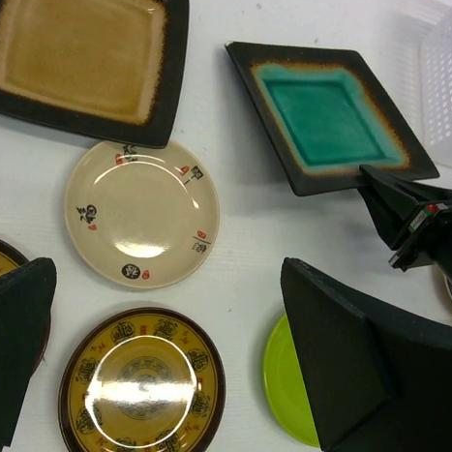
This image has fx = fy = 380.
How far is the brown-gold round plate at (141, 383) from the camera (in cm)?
34.5
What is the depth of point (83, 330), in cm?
33.3
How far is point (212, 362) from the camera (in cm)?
35.6
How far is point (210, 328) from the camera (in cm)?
37.2
